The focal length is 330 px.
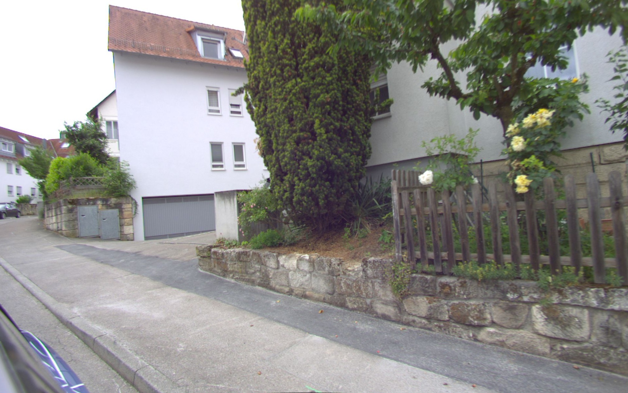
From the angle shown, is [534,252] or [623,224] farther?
[534,252]

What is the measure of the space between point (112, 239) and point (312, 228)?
11351 millimetres

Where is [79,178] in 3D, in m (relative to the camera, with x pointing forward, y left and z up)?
(13.58, 9.56, 0.68)

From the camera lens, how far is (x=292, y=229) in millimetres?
6223

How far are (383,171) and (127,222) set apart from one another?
12.3 m

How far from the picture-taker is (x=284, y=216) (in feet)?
16.7

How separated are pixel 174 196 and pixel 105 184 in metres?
2.77

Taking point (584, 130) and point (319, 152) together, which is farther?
point (584, 130)

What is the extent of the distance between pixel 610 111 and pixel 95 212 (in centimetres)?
1547

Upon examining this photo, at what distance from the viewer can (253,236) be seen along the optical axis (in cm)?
609

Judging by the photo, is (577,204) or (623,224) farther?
(577,204)

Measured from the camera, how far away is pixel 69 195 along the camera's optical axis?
1365 cm

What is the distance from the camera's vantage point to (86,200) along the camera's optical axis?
1285 centimetres

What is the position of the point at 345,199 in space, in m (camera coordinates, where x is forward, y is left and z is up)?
(4.55, -0.51, -0.06)

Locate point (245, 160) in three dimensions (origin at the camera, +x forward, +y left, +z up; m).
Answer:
(17.06, 3.31, 1.77)

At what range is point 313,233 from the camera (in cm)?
545

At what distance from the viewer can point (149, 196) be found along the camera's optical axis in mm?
14772

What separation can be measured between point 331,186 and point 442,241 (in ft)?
4.99

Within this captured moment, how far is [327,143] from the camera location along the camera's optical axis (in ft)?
15.5

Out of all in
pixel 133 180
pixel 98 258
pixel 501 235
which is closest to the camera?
pixel 501 235

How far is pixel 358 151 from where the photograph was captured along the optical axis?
475 centimetres

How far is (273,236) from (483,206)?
4.15 m

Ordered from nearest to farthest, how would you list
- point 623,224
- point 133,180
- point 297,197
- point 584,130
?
point 623,224, point 297,197, point 584,130, point 133,180
